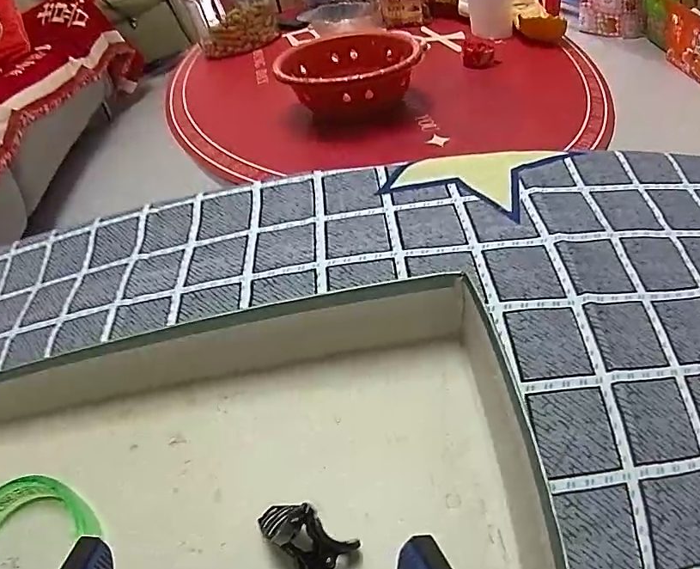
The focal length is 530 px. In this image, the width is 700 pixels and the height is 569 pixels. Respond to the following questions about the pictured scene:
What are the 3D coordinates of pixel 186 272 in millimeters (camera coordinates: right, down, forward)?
(-90, -9, 287)

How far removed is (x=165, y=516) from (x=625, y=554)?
0.567 feet

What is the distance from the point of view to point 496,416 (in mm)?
184

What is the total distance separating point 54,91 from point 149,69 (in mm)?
871

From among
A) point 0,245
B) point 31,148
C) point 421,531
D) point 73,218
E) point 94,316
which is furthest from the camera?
point 73,218

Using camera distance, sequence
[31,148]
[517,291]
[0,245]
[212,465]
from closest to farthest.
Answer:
[212,465], [517,291], [0,245], [31,148]

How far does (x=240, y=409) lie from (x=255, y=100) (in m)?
0.621

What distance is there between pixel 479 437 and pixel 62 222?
1.588 meters

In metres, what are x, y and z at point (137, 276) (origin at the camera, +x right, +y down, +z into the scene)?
(-0.123, -0.008, 0.294)

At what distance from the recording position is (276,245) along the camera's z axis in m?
0.290

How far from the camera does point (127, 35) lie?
1.968m

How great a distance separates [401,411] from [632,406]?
97 millimetres

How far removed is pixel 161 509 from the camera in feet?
0.591

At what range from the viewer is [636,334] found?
0.702 ft

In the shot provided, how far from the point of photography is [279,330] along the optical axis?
0.691 feet

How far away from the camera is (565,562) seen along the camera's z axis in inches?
4.77

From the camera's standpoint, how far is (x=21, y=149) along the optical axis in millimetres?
1194

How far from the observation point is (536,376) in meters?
0.206

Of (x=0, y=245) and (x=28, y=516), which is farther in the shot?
(x=0, y=245)

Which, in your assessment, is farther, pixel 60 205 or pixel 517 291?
pixel 60 205

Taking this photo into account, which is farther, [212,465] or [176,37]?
[176,37]

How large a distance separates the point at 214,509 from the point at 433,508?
81 millimetres

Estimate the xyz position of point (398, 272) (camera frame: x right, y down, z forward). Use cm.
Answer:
(2.4, -0.6, 25.8)
